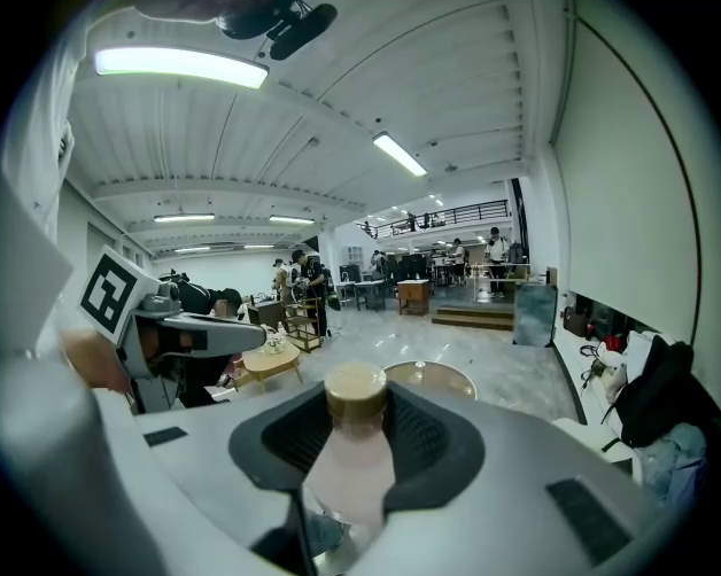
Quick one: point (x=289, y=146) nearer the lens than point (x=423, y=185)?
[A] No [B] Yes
[B]
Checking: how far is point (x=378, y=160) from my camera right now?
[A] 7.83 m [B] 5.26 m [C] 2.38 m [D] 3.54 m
[C]
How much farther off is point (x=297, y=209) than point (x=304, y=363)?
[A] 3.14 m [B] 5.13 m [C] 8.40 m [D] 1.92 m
[D]
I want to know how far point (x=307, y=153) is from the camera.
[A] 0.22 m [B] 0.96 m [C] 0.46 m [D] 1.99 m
[D]
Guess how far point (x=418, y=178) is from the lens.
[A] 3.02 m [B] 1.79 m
[A]
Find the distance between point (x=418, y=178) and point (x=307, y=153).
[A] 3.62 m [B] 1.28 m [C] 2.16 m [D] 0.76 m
[C]
